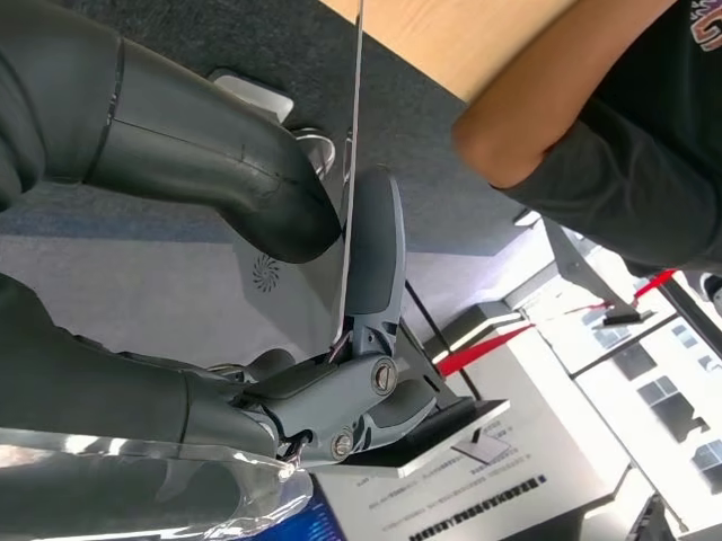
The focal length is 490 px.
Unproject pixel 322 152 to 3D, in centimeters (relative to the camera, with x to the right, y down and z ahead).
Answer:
(-13.3, -39.4, 162.6)

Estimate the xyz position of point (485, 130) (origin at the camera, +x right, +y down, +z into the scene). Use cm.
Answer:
(12.9, -14.7, 51.8)

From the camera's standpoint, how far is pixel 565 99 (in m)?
0.487

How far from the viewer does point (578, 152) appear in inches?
19.98

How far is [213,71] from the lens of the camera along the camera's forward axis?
3.744 feet

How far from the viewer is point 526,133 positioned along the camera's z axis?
1.650ft

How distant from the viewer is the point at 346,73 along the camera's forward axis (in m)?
1.412

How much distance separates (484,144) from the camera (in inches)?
20.59

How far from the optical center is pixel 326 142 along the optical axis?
5.269 feet

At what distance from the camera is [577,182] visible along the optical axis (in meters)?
0.516
